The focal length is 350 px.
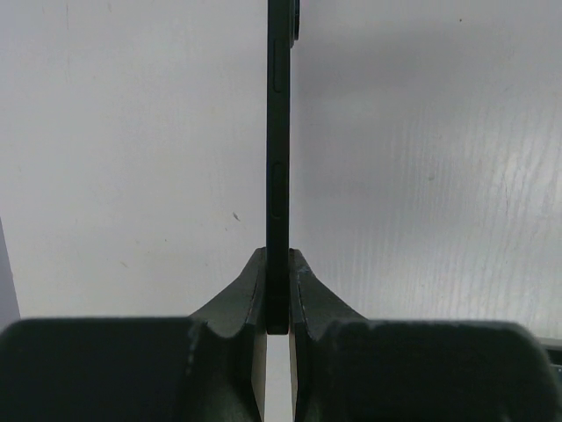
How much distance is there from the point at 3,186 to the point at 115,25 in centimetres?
23.0

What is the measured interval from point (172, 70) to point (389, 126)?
0.523 feet

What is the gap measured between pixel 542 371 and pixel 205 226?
251 mm

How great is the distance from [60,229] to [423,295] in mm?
338

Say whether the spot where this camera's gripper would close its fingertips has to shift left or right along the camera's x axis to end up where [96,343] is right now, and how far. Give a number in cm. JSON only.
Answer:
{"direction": "left", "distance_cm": 1.6}

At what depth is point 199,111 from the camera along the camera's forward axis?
247 mm

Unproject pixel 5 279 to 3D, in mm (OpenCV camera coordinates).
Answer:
(-339, 76, 415)

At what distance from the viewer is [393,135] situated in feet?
0.655

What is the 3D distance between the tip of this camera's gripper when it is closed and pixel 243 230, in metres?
0.109

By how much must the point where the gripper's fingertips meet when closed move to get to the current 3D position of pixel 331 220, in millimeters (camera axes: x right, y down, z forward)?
(33, -15, 77)

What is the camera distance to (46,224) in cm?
34.9

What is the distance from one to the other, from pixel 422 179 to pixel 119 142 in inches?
9.29

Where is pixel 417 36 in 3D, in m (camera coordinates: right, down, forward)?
(0.072, -0.097, 0.184)

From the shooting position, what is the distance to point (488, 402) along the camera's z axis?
0.096 feet

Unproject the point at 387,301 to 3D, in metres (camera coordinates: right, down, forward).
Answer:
(0.067, 0.055, 0.223)

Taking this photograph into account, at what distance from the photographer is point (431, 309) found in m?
0.214

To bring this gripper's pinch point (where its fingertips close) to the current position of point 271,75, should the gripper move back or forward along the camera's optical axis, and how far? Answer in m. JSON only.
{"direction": "back", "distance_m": 0.037}

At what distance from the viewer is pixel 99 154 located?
29.6 centimetres

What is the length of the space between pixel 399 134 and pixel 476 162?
4.4 centimetres

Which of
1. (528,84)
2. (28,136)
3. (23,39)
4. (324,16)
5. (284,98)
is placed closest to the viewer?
(284,98)

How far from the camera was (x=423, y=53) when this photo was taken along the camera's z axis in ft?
0.605

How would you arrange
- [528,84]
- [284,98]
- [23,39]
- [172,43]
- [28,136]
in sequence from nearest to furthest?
1. [284,98]
2. [528,84]
3. [172,43]
4. [23,39]
5. [28,136]

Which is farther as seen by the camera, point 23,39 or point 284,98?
point 23,39

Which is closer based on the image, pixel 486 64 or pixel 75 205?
pixel 486 64

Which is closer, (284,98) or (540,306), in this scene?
(284,98)

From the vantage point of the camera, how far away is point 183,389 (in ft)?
0.106

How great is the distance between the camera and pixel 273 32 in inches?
4.37
